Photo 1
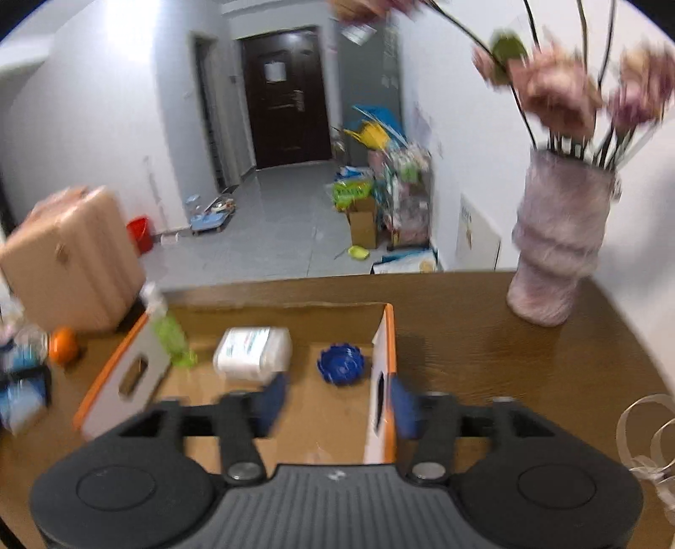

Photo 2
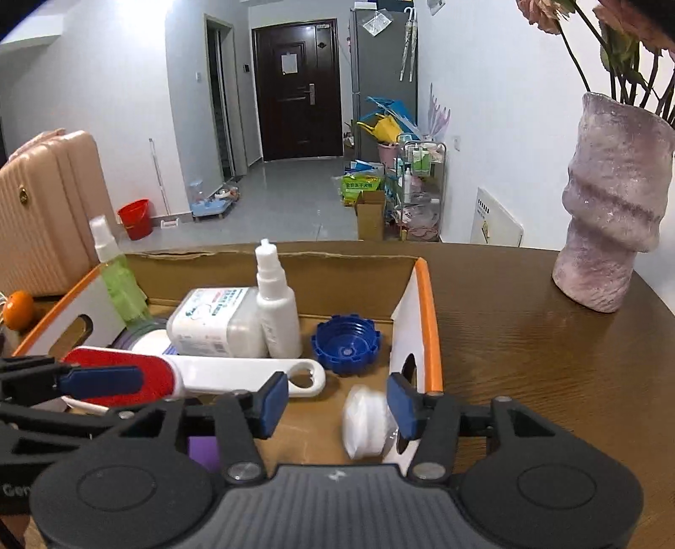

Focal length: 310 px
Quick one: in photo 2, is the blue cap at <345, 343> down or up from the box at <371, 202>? down
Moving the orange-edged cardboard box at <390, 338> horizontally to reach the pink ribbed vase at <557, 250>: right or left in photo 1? right
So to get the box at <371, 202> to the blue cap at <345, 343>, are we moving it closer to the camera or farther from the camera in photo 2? closer
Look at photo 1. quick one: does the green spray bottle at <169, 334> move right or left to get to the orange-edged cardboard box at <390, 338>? right
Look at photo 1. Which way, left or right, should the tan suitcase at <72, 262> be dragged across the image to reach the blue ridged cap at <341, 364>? right
